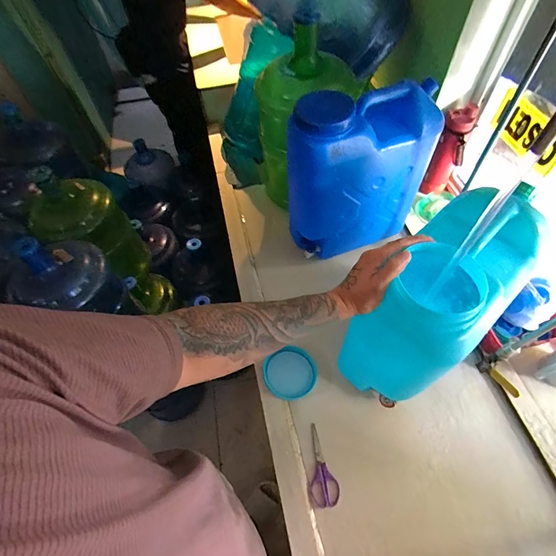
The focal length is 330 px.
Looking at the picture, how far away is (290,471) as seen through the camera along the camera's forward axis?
2.239ft

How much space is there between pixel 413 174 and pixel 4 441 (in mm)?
832

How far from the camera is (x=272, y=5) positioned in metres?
0.86

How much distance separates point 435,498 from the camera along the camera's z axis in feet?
2.12

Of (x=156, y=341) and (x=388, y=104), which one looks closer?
(x=156, y=341)

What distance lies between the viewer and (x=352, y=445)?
0.71 metres

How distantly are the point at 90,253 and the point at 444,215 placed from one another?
89.3cm

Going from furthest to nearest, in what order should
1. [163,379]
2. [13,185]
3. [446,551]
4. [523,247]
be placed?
[13,185]
[446,551]
[523,247]
[163,379]

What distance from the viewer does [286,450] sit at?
0.70m

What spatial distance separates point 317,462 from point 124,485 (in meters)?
0.55

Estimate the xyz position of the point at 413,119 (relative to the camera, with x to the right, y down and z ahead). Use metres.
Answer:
(0.288, -0.335, 0.704)

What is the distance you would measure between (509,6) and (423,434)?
951 millimetres

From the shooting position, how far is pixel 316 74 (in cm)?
82.2

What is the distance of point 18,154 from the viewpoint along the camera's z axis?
1.21m

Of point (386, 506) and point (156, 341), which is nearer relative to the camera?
point (156, 341)

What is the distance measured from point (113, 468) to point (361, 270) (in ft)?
1.21

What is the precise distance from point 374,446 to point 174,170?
5.069 feet

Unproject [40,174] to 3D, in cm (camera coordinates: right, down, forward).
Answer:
(-64.0, -28.0, 89.6)

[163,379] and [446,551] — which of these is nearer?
[163,379]

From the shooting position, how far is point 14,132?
116.2 centimetres

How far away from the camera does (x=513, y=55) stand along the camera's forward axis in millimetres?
795

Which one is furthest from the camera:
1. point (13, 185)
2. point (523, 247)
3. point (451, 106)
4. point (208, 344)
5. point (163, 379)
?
point (13, 185)

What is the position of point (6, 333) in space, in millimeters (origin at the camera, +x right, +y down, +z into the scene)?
(-170, 35, 209)
